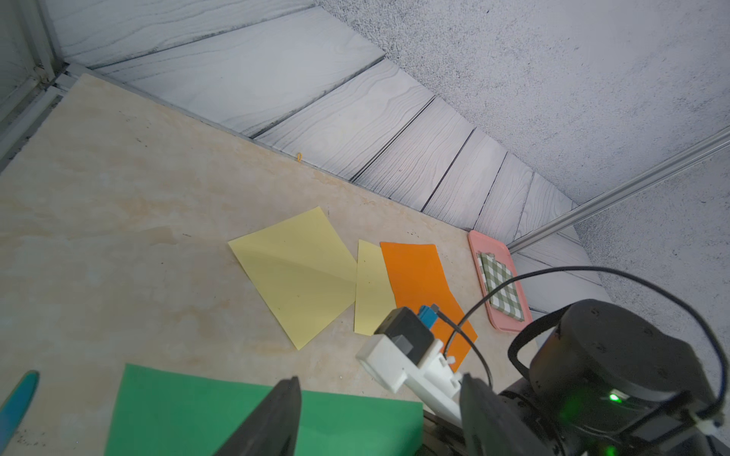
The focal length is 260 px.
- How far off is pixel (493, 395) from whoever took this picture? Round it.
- Approximately 8 cm
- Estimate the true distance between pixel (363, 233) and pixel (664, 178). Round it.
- Approximately 78 cm
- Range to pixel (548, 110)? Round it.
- Approximately 53 cm
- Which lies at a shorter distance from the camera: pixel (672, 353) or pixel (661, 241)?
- Pixel (672, 353)
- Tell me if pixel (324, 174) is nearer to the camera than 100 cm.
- Yes
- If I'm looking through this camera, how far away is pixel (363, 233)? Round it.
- Approximately 56 cm
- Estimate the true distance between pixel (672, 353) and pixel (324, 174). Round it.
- Approximately 54 cm
